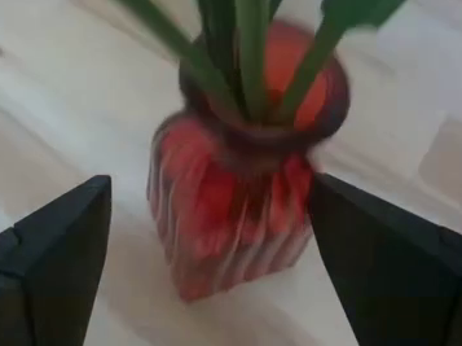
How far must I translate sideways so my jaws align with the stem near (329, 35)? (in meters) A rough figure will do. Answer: 0.02 meters right
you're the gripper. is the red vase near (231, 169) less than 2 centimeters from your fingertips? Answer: Yes
